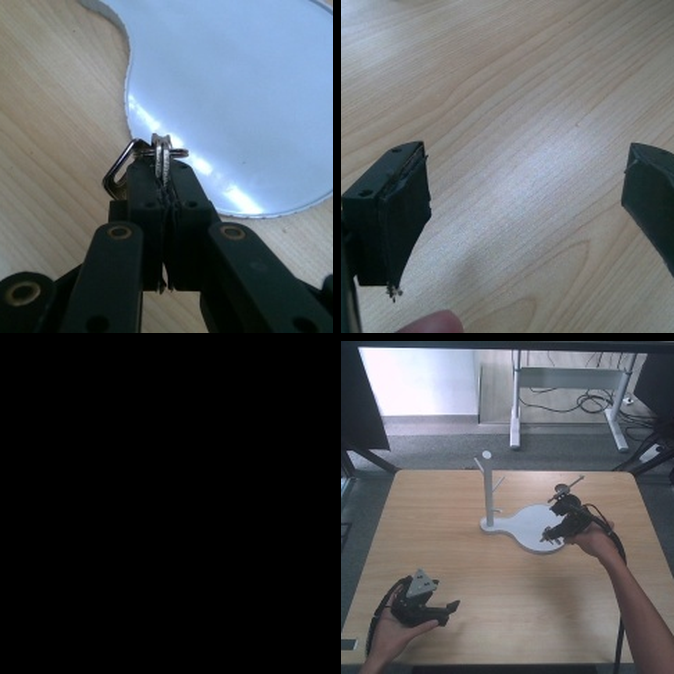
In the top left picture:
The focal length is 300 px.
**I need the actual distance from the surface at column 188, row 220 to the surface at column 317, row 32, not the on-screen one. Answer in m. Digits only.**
0.201

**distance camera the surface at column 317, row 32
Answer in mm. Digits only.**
221

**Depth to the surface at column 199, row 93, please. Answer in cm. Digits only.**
21.1

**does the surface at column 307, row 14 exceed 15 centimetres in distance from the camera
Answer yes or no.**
Yes.

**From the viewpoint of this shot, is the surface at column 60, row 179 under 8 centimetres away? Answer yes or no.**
No.

